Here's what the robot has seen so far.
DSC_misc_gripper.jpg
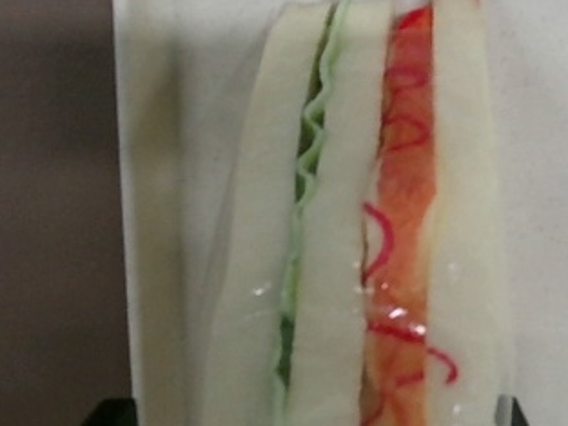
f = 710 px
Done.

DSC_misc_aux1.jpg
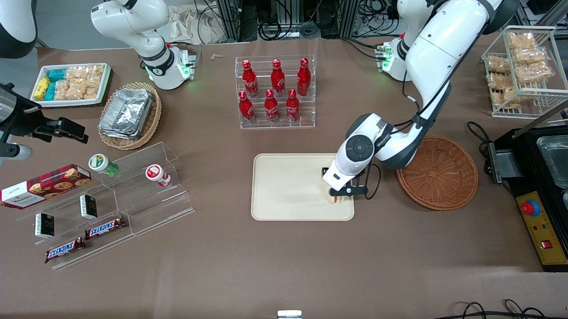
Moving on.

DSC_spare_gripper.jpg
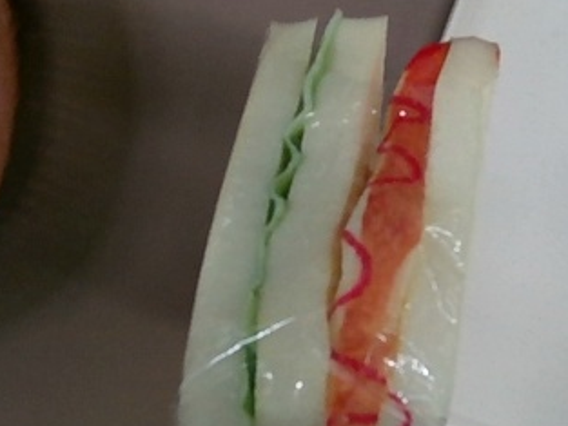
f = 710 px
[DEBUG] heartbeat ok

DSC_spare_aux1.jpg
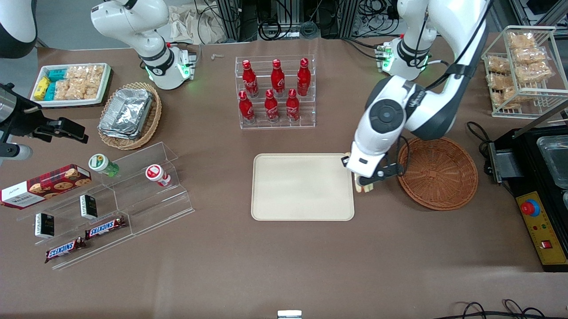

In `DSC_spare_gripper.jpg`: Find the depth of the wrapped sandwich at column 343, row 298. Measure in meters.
0.123 m.
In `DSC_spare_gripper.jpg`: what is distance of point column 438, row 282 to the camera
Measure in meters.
0.125 m.
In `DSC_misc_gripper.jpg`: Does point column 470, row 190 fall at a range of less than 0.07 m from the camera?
No.
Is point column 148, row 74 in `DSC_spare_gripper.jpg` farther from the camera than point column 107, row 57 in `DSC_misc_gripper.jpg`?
Yes.
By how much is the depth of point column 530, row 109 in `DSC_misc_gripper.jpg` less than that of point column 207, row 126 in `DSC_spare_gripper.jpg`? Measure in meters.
0.190 m.
